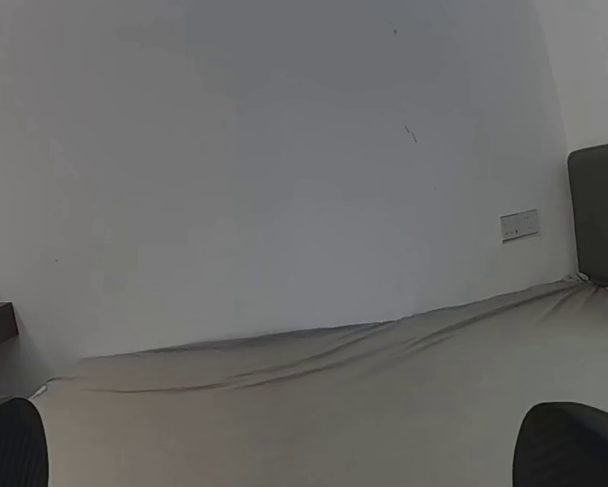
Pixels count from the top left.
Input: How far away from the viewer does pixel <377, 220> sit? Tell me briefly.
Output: Somewhere near 147 cm.
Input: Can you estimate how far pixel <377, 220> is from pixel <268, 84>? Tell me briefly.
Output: Approximately 61 cm.
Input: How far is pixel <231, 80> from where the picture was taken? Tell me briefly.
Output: Roughly 139 cm from the viewpoint.
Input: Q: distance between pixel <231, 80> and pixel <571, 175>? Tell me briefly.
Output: About 135 cm apart.
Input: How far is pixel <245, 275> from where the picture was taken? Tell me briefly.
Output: It's 146 cm away.
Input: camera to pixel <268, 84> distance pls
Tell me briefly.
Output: The depth is 140 cm.
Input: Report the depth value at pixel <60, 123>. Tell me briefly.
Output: It's 136 cm away.
